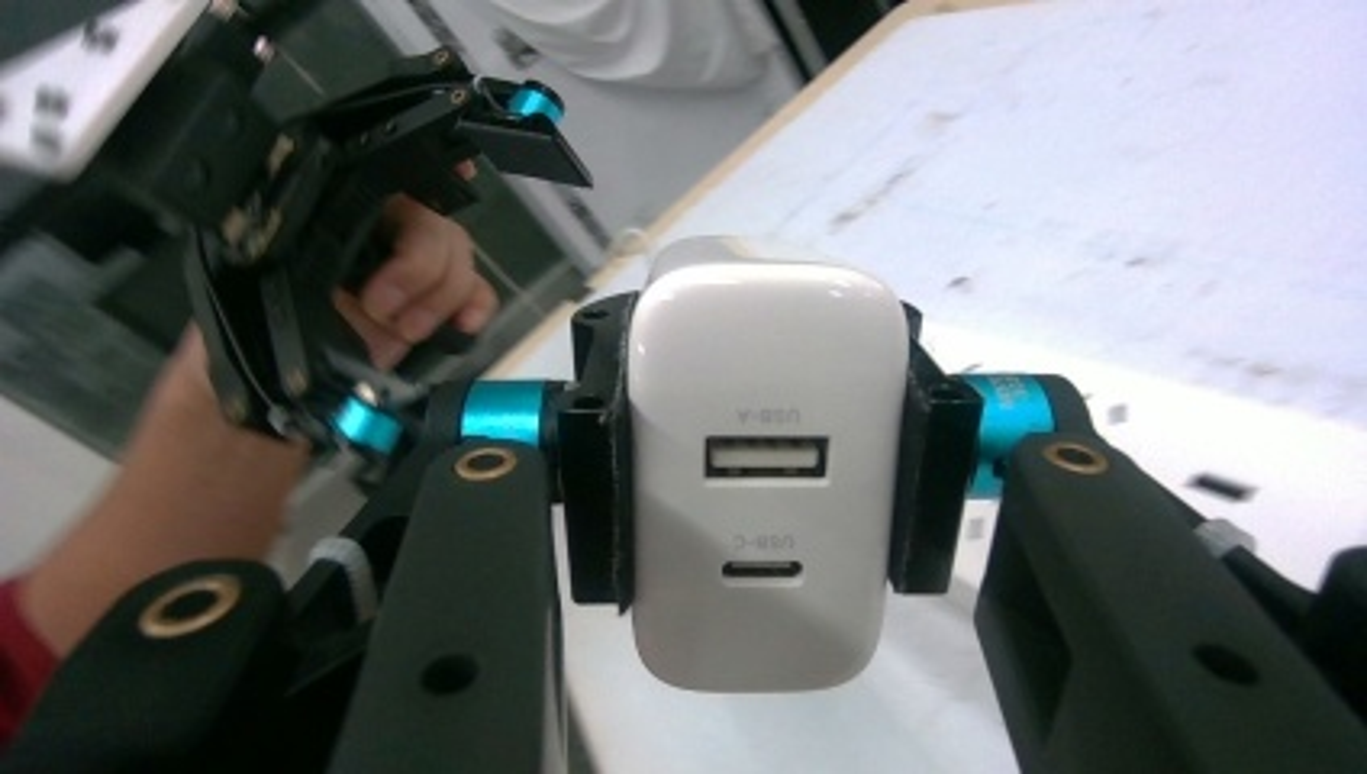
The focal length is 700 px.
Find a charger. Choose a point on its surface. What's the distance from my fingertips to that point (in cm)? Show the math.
Where the fingertips would meet: pixel (737, 427), depth ≈ 11.2 cm
Charger: pixel (765, 340), depth ≈ 8.5 cm
Forward = object depth − fingertip depth = 8.5 − 11.2 = -2.7 cm
Right of the fingertips ≈ 0.1 cm
Down from the fingertips ≈ -1.2 cm
Total distance = √(forward² + right² + down²) = √((-2.7)² + 0.1² + (-1.2)²) = 3.0 cm
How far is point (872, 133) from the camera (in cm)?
48.8
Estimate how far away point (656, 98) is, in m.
1.79
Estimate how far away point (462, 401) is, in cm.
9.2
